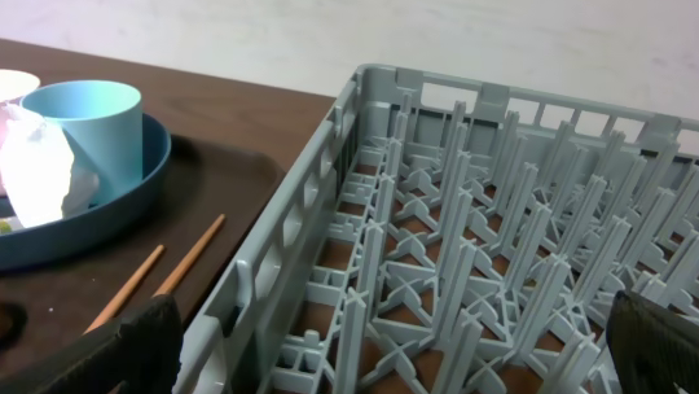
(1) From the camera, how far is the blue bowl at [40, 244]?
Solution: 26.2 centimetres.
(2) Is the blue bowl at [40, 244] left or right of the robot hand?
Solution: Left.
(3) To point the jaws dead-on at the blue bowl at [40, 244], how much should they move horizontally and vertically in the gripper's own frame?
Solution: 22.4 centimetres to the left, then 7.7 centimetres down.
